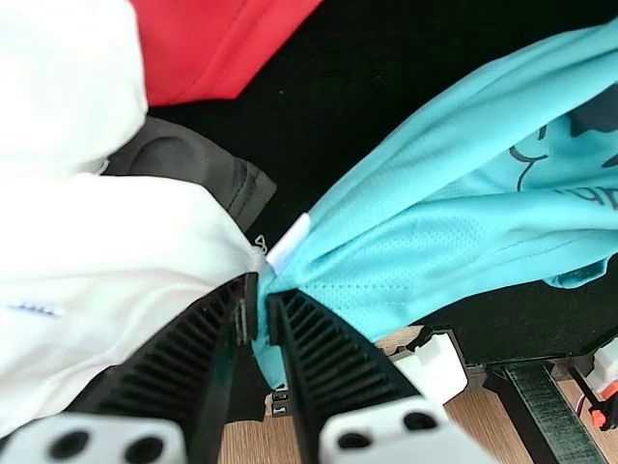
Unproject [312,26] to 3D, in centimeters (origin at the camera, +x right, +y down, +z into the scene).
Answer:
(0.1, -7.1, 15.2)

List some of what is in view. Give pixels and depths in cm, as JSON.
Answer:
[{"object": "dark cloth", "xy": [189, 164], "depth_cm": 15.7}]

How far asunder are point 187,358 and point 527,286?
0.758 ft

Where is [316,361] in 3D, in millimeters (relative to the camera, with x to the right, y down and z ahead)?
(2, 29, 98)

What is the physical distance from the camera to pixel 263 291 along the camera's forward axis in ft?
0.442

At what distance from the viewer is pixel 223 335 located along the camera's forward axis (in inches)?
4.17

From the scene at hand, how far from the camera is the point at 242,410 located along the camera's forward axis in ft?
0.952

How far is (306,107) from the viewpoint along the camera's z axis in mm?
169

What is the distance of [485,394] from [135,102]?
0.327 m

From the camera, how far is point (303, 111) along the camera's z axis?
0.170 metres

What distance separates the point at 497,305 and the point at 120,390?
0.241 metres

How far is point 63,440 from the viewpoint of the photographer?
0.231 ft

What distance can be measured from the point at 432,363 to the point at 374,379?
214 millimetres

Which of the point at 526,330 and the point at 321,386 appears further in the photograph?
the point at 526,330

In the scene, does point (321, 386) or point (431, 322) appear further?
point (431, 322)

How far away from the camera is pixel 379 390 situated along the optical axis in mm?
88

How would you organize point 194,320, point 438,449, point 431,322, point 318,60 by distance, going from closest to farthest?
point 438,449 → point 194,320 → point 318,60 → point 431,322

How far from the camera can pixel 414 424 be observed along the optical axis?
8.0 centimetres
